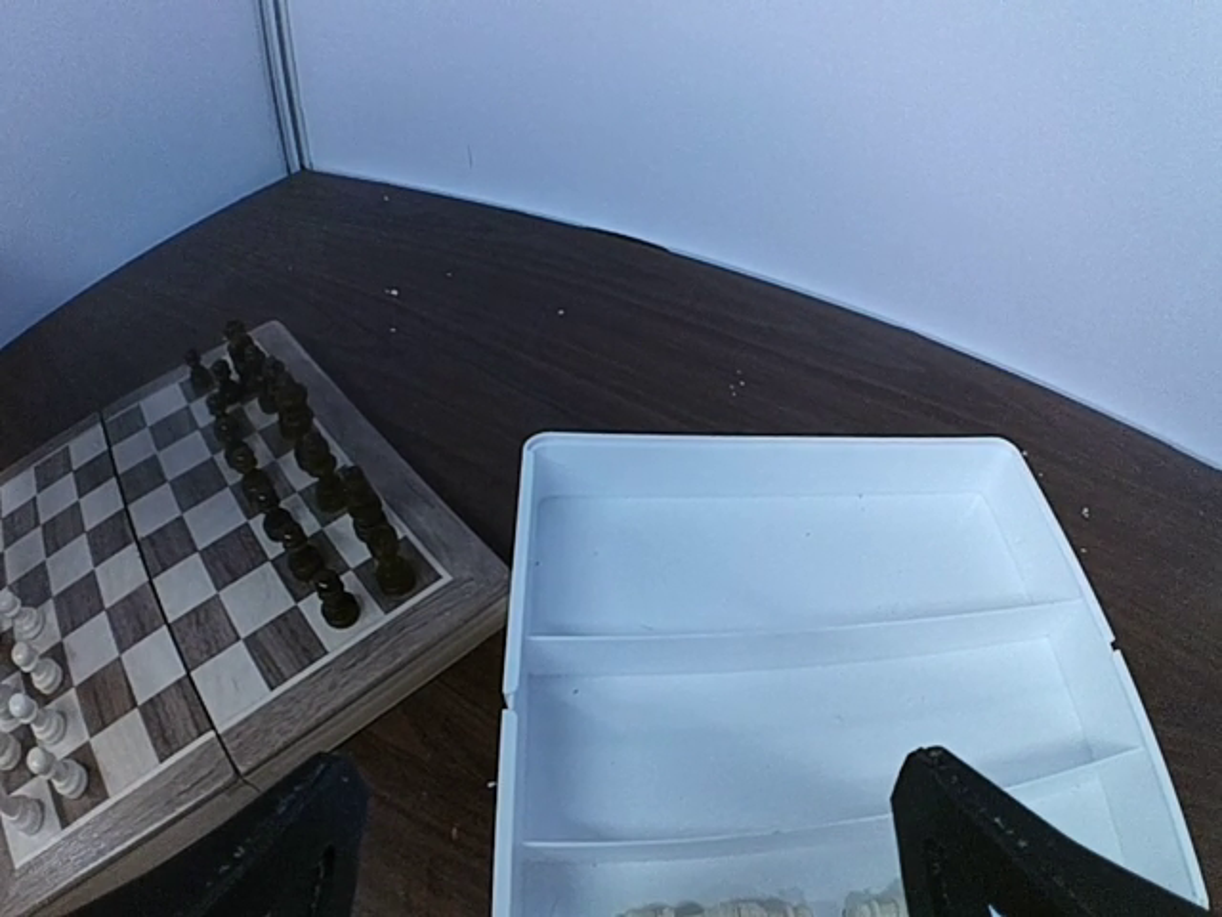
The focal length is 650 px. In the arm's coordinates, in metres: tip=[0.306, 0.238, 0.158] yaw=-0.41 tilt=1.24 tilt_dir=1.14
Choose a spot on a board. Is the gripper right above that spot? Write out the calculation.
Board: at (205, 663)
Where the gripper would land: (620, 909)
Gap right in the picture ≈ -0.175 m
Gap up in the picture ≈ 0.076 m
Picture right, in the arm's axes = (cos(yaw), sin(yaw)) = (cos(-0.41), sin(-0.41)) = (0.917, -0.399)
Picture up, in the arm's axes = (-sin(yaw), cos(yaw)) = (0.399, 0.917)
Move = gap right · picture right + gap up · picture up = -0.175 · (0.917, -0.399) + 0.076 · (0.399, 0.917) = (-0.130, 0.140) m
Target = tip + move = (0.306, 0.238) + (-0.130, 0.140) = (0.176, 0.378) m
Length of the move = √((-0.130)² + 0.140²) = 0.191 m
Lined up (within 0.02 m)? 0.191 ≥ 0.02, so no
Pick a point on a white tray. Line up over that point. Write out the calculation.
White tray: at (753, 619)
Where the gripper would land: (620, 909)
Gap right in the picture ≈ 0.061 m
Gap up in the picture ≈ 0.127 m
Picture right, in the arm's axes = (cos(yaw), sin(yaw)) = (cos(-0.41), sin(-0.41)) = (0.917, -0.399)
Picture up, in the arm's axes = (-sin(yaw), cos(yaw)) = (0.399, 0.917)
Move = gap right · picture right + gap up · picture up = 0.061 · (0.917, -0.399) + 0.127 · (0.399, 0.917) = (0.107, 0.092) m
Target = tip + move = (0.306, 0.238) + (0.107, 0.092) = (0.413, 0.330) m
Length of the move = √(0.107² + 0.092²) = 0.141 m
Lined up to begin with (within 0.02 m)? 0.141 ≥ 0.02, so no
